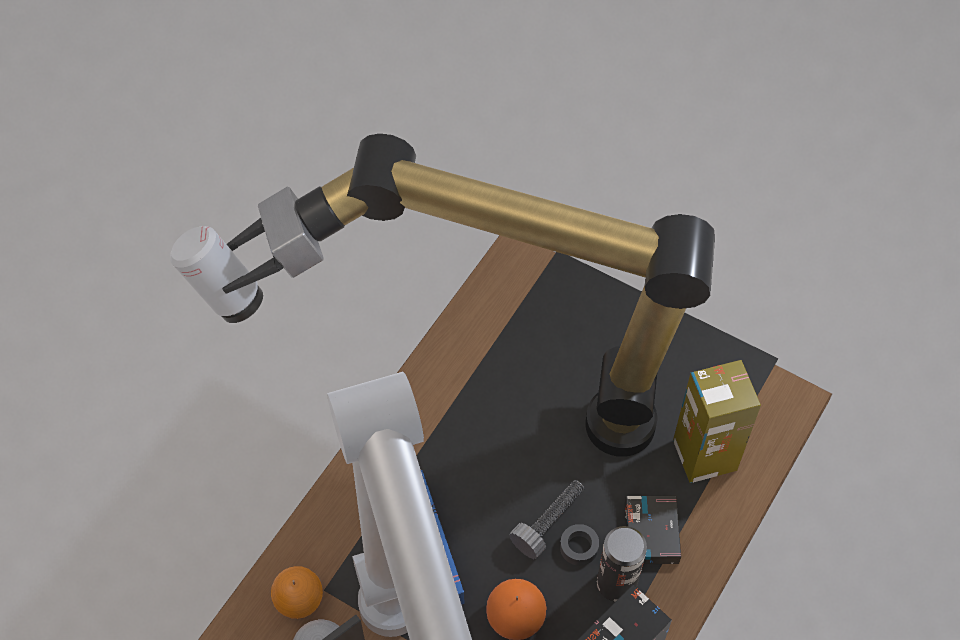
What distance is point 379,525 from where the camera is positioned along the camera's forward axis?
1225mm

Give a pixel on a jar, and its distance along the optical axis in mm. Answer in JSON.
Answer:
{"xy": [215, 273], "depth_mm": 1776}

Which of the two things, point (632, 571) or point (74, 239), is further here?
point (74, 239)

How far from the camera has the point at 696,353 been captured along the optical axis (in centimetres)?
206.8

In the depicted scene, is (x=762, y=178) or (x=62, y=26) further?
(x=62, y=26)

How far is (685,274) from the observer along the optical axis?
158.8cm

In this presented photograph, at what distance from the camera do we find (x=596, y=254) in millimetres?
1657

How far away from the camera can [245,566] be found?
2.859m

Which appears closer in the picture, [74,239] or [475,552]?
[475,552]

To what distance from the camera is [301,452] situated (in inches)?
117.66

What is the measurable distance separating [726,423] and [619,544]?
0.209 metres

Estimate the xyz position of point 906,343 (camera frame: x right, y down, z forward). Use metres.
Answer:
(0.928, 0.051, 3.125)

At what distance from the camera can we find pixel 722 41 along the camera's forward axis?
11.719ft

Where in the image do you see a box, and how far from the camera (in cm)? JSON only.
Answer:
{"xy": [715, 420], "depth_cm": 180.6}

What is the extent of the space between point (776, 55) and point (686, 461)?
186.3 centimetres

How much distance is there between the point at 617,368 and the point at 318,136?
174.4 centimetres

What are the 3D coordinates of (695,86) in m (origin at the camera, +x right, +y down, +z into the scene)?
(0.525, -0.569, 3.497)

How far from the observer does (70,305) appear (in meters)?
3.173

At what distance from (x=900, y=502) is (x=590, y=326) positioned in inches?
45.34
